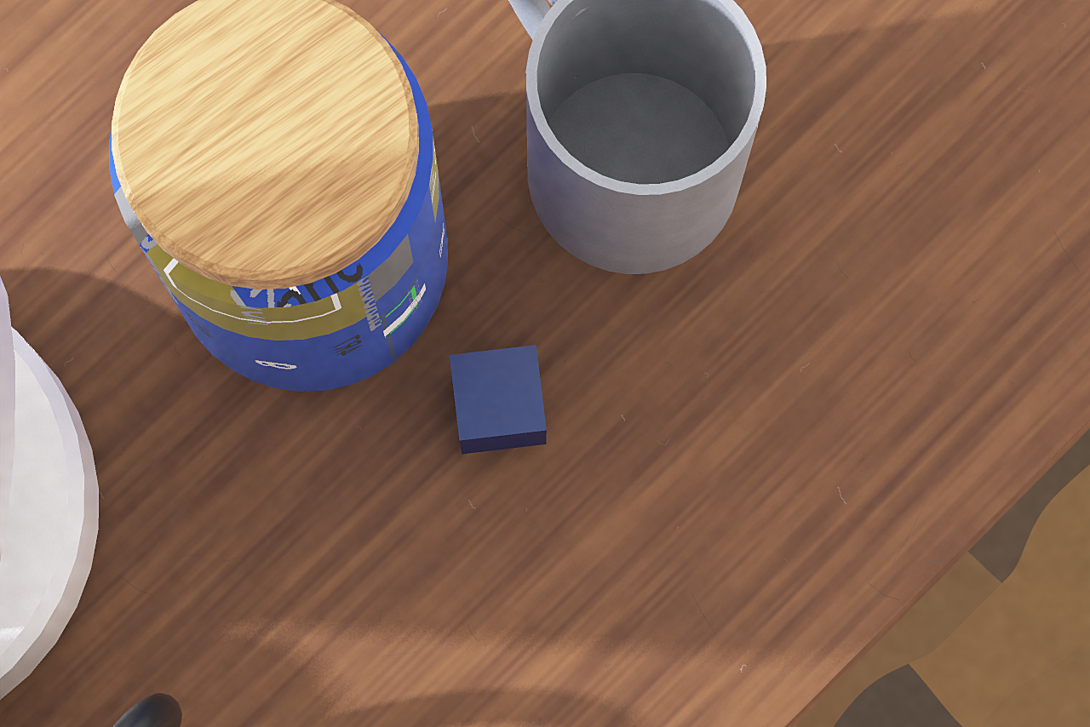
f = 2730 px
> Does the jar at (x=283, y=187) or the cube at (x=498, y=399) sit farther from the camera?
cube
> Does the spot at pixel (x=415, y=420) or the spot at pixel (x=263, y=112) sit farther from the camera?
spot at pixel (x=415, y=420)
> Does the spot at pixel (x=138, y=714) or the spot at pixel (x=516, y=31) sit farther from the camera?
spot at pixel (x=516, y=31)
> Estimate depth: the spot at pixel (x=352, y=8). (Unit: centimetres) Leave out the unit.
85.7
